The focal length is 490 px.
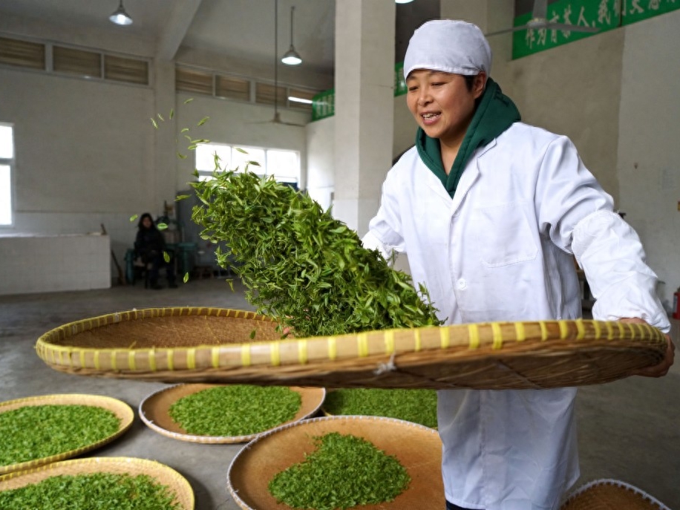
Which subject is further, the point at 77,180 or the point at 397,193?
the point at 77,180

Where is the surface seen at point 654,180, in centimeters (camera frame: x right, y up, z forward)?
(439, 105, 682)

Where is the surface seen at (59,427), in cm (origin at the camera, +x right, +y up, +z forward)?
(-164, -101, 282)

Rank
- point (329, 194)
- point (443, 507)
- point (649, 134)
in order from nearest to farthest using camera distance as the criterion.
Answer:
1. point (443, 507)
2. point (649, 134)
3. point (329, 194)

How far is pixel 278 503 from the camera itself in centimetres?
213

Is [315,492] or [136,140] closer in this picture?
[315,492]

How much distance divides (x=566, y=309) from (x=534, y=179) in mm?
397

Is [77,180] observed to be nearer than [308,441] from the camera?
No

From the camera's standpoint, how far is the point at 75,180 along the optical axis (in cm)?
996

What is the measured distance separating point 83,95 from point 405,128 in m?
6.72

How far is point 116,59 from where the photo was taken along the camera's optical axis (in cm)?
1029

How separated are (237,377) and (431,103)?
0.86m

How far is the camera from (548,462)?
132cm

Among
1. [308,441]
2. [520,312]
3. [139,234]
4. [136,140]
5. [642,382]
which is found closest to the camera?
[520,312]

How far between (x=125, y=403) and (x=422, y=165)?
112 inches

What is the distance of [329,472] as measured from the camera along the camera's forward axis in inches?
90.3

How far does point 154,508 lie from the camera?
2.01 m

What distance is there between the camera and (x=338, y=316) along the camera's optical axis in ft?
4.30

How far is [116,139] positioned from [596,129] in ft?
30.2

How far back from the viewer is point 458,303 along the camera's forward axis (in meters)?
1.40

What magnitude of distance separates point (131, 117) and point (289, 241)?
10.6 metres

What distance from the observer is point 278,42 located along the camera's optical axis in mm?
11107

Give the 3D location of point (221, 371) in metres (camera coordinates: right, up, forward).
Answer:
(-0.18, -0.18, 0.75)
